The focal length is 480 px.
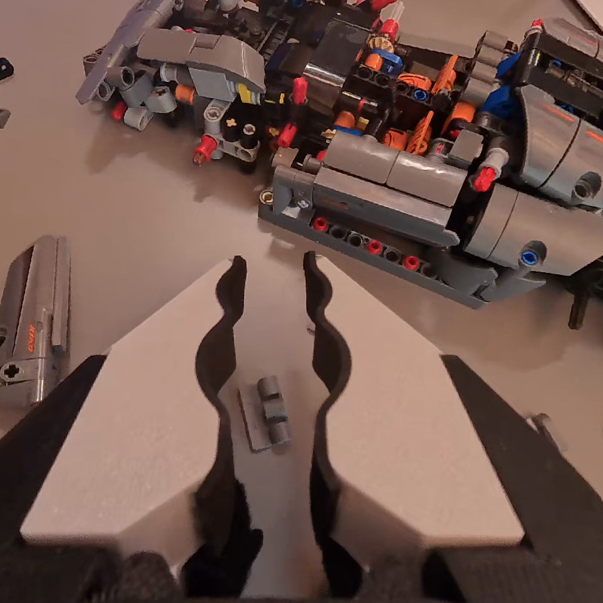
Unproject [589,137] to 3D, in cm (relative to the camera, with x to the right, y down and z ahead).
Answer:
(9.2, -5.3, 16.2)

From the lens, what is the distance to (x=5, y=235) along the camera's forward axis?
194 millimetres

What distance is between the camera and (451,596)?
61 mm

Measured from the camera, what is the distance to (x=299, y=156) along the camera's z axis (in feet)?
0.664

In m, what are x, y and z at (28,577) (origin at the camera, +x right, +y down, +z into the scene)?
(-0.033, 0.033, 0.056)

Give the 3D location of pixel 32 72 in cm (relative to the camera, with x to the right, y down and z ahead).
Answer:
(-13.0, -11.0, 22.5)

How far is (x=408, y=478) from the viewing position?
0.072 metres

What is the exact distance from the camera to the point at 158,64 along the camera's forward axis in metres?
0.208

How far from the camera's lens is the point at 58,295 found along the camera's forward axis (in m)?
0.176

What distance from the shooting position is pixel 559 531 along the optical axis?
0.066m

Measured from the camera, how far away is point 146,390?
0.084 meters

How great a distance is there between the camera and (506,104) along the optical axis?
17.3cm
